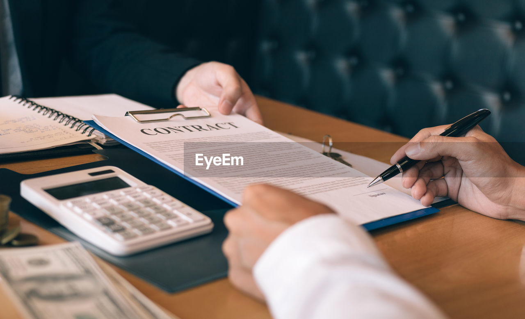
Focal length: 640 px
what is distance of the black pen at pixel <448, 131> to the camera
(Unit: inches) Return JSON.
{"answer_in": 22}

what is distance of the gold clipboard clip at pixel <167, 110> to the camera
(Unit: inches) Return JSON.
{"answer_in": 24}

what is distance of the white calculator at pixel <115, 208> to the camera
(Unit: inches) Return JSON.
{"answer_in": 17}

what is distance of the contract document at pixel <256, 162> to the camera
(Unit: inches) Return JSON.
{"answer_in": 21}

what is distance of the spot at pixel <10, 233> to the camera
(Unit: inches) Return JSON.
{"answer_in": 16}

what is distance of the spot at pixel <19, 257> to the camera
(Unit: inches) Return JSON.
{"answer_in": 15}

